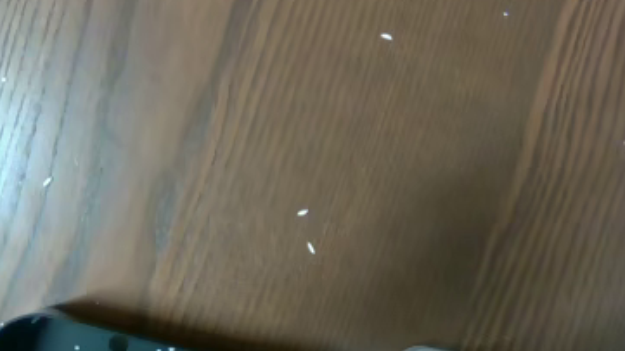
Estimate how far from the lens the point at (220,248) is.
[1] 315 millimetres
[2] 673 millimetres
[1] 315 millimetres

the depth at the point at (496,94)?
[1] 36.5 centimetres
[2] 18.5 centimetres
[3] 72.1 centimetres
[1] 36.5 centimetres

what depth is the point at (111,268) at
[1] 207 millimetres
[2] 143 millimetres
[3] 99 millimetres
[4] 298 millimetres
[4] 298 millimetres

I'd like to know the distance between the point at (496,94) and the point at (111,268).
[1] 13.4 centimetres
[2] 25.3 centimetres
[2] 25.3 centimetres

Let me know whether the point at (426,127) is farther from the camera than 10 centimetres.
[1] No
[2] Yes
[2] Yes

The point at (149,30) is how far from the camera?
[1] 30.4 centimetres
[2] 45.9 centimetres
[1] 30.4 centimetres

